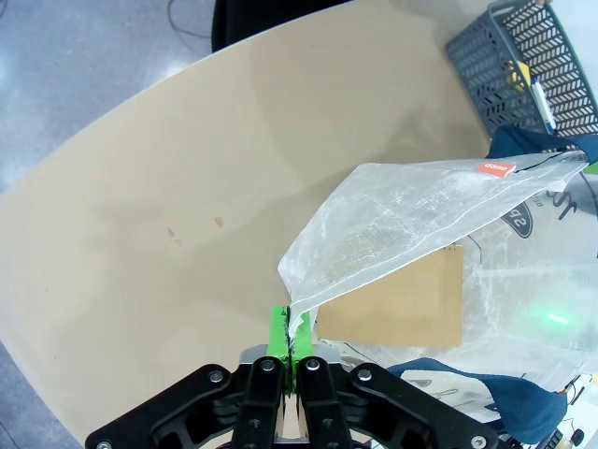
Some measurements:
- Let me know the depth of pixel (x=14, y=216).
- ~32.9cm
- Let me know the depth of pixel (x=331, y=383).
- ~9.5cm
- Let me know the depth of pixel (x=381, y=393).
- ~8.9cm
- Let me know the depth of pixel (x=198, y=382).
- ~9.4cm
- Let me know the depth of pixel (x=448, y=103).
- ~44.3cm
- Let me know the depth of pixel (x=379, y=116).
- ~41.9cm
